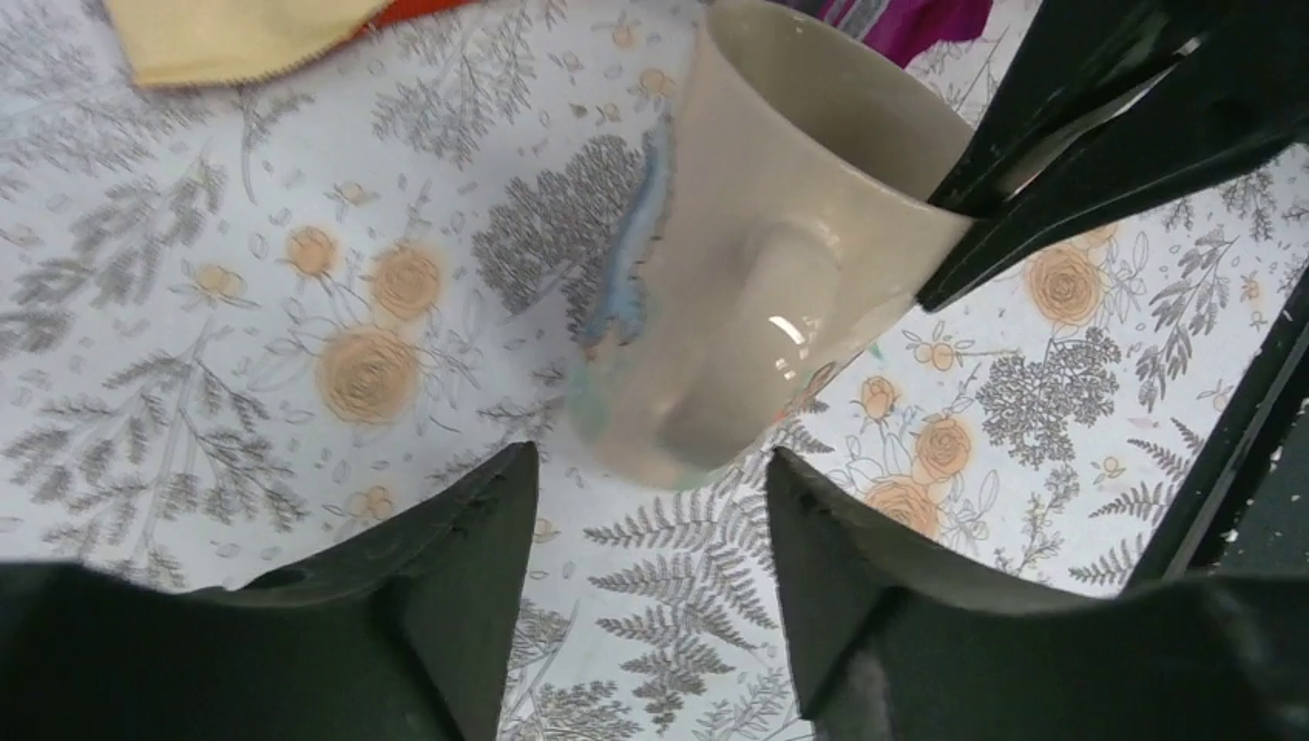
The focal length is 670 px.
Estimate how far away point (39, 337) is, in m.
0.25
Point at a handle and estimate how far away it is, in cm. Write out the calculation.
Position in the image: (757, 366)
Endpoints: (704, 470), (813, 232)
Span in pixels = √((813 − 704)² + (470 − 232)²) = 262 px
Actual span ≈ 5.5 cm
Distance = focal length × actual span ÷ span in pixels = 670 × 5.5 ÷ 262 = 14.1 cm
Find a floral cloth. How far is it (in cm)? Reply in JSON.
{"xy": [301, 246], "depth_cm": 26.8}
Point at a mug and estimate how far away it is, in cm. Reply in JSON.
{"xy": [778, 243], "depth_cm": 13.8}
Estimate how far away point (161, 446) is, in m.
0.25
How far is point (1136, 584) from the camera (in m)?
0.32
